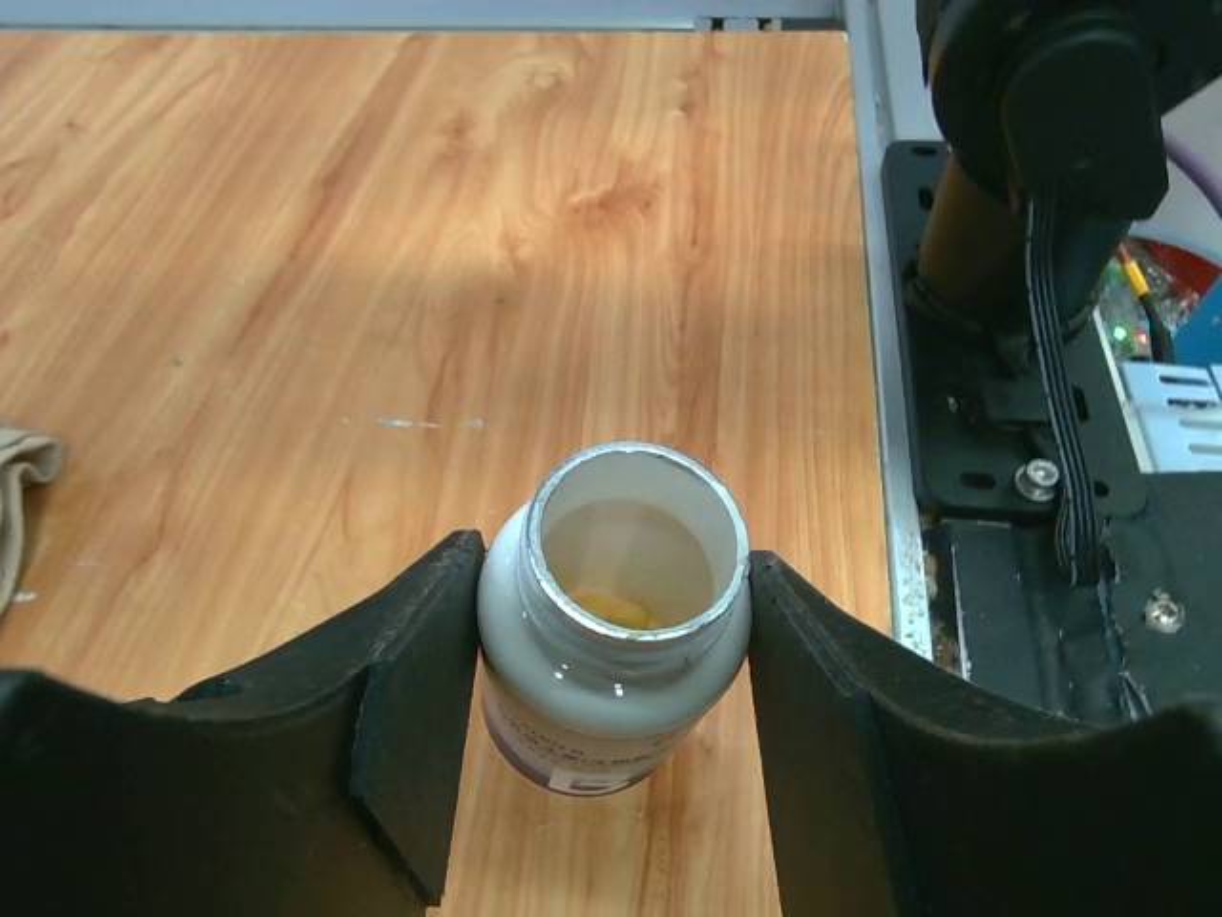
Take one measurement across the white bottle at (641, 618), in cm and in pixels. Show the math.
Actual span ≈ 4.5 cm
Edges: (480, 618), (749, 618)
Span in pixels = 749 - 480 = 269 px
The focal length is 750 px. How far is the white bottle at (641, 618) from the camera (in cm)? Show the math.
Distance from the camera = focal length · actual span / span in pixels = 750 · 4.5 / 269 = 12.5 cm
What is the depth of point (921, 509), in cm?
24.8
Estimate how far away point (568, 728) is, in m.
0.120
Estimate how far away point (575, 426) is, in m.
0.275
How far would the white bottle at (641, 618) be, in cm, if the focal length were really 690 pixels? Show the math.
Distance from the camera = focal length · actual span / span in pixels = 690 · 4.5 / 269 = 11.5 cm
